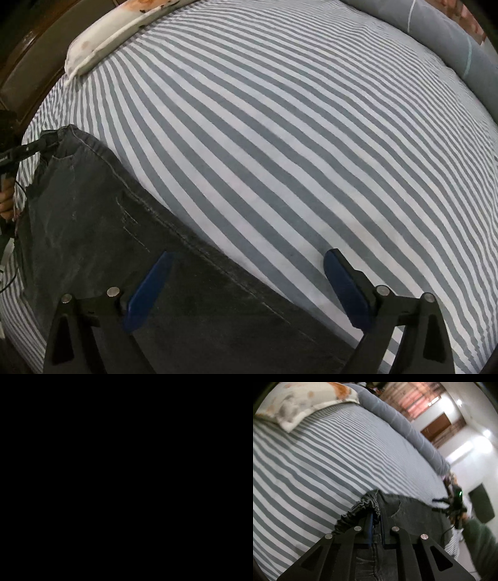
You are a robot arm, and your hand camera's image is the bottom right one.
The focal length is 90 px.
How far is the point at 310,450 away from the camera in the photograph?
4.96 inches

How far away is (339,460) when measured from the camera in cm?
15.9

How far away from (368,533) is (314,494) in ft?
0.284

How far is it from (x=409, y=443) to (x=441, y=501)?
55.4 cm

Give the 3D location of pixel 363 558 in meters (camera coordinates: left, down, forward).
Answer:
(0.014, 0.089, 0.090)

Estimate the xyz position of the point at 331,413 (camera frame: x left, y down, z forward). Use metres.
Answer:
(0.148, -0.241, 0.222)

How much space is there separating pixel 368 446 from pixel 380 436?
0.465 ft

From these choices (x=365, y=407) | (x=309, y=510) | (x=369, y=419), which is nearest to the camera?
(x=309, y=510)

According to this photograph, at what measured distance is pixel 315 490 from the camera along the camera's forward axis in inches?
4.27

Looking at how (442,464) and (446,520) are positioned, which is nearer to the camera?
(446,520)

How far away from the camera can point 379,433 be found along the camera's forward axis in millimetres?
365

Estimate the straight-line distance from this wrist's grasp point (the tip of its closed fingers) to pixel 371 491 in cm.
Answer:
4.7

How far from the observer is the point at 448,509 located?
0.880 feet

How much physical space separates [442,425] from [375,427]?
12.408 feet

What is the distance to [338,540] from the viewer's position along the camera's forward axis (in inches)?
2.36

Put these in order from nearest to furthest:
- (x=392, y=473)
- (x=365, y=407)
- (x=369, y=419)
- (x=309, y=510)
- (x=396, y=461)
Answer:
1. (x=309, y=510)
2. (x=392, y=473)
3. (x=396, y=461)
4. (x=369, y=419)
5. (x=365, y=407)

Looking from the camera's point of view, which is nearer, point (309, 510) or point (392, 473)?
point (309, 510)

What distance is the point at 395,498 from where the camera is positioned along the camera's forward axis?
0.667 feet

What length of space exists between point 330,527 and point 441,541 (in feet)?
1.363

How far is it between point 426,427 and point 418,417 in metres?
0.526

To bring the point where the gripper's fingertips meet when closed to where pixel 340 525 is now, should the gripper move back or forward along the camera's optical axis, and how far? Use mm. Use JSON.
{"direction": "back", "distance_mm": 27}

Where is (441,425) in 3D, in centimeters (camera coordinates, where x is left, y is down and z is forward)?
(-249.5, -227.2, 234.4)

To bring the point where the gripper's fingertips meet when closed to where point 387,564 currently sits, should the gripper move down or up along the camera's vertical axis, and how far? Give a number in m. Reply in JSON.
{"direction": "down", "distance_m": 0.079}

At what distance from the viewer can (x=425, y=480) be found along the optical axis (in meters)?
0.456

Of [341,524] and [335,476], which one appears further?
[335,476]

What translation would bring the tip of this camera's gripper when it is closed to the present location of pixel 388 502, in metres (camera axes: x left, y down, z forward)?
(-0.025, -0.003, 0.044)

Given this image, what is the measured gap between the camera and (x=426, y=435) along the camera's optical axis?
283.8 cm
